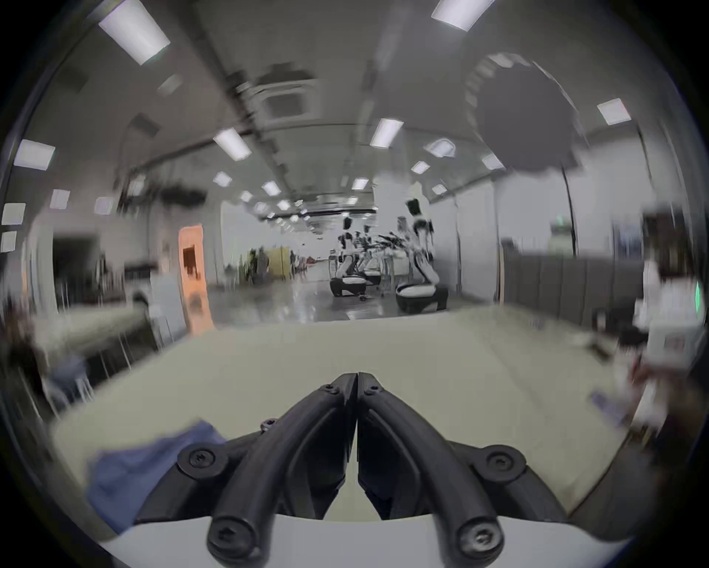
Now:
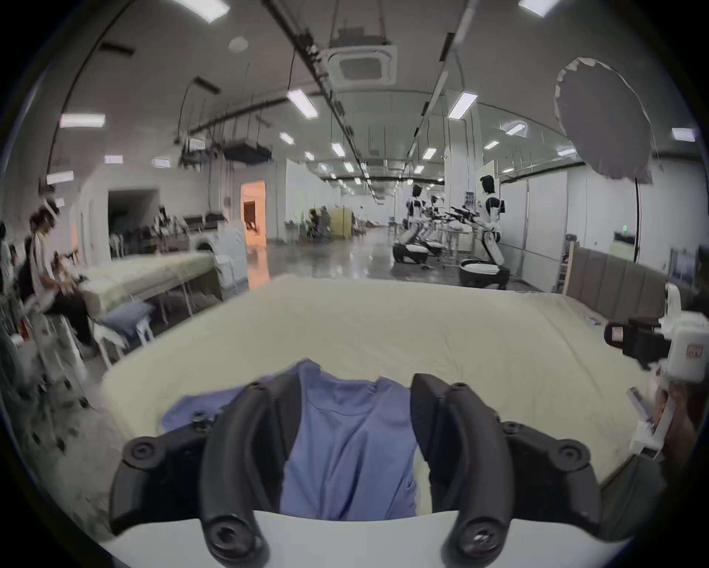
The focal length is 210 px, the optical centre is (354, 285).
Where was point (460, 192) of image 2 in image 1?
[393, 218]
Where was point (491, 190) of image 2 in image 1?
[418, 212]
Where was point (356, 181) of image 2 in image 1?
[293, 218]
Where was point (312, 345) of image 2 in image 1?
[215, 407]
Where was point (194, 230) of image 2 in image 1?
[130, 279]
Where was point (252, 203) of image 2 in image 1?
[191, 248]
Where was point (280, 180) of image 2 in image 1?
[216, 223]
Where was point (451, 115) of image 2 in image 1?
[375, 144]
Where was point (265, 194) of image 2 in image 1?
[203, 238]
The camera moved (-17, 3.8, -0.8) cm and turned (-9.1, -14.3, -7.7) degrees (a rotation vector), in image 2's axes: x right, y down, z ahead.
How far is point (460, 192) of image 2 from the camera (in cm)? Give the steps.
In image 1: (393, 218)
Lens distortion: too large to triangulate
Depth ≈ 530.4 cm
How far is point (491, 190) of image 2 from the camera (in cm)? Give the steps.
In image 1: (418, 212)
Lens distortion: too large to triangulate
Depth ≈ 222.4 cm
